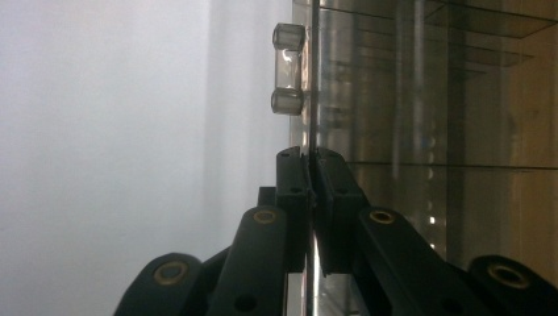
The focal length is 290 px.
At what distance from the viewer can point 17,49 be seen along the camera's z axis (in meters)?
0.17

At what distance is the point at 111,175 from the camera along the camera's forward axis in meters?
0.18

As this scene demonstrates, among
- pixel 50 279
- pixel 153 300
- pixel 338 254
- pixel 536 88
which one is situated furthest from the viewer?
pixel 536 88

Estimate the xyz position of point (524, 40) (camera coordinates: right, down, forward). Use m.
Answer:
(0.175, -0.084, 0.201)

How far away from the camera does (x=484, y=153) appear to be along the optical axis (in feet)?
0.68

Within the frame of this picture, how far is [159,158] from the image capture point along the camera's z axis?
18.4 cm

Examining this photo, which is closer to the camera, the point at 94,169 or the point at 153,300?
the point at 153,300

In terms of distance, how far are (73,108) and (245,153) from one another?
10.9 cm

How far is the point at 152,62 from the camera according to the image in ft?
0.60

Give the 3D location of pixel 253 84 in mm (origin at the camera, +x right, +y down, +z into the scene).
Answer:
(-17, -51, 196)

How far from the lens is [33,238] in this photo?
169 millimetres

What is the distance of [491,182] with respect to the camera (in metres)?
0.21

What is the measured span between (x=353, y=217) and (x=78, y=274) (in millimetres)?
180

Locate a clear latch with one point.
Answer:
(287, 70)

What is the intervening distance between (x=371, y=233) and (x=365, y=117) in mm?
146

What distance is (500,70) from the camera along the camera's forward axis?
0.21 m

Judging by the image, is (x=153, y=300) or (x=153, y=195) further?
(x=153, y=195)

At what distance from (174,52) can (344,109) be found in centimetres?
12.0
